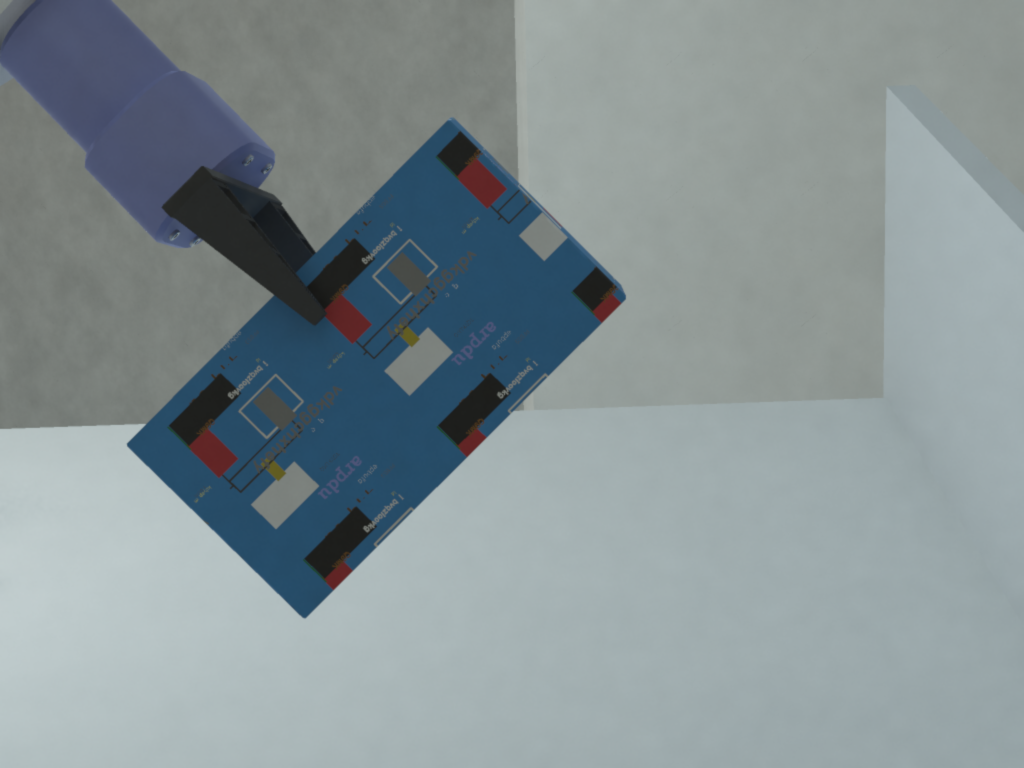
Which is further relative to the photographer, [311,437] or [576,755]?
[576,755]

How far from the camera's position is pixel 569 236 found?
1.17 m

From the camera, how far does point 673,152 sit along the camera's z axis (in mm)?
2561

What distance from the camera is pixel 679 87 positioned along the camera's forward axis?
2.55 meters

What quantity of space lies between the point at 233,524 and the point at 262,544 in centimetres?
1.3

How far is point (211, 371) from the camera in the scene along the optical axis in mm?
1144

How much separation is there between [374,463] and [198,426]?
67 millimetres

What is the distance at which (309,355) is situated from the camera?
3.750ft

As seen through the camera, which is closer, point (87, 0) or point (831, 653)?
point (87, 0)

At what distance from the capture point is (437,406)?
1.15 metres

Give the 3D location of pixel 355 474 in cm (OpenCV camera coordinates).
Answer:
(-5.8, 3.4, 114.8)

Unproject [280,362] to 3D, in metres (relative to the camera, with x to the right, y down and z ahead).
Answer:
(-0.086, -0.008, 1.143)

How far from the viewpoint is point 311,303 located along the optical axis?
1.13 m

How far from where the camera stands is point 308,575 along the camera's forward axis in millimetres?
1152

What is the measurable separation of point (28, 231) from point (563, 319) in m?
3.50

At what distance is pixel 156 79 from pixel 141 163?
0.108 feet

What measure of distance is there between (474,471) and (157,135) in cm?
91.2

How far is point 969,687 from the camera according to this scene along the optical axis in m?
1.65

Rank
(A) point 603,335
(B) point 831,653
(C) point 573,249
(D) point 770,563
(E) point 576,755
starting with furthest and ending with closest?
(A) point 603,335 > (D) point 770,563 > (B) point 831,653 > (E) point 576,755 > (C) point 573,249

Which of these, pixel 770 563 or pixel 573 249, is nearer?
pixel 573 249

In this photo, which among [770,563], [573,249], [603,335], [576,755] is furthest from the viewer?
[603,335]

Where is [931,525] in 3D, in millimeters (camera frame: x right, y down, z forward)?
(261, 88, 1910)

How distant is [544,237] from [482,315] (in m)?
0.04
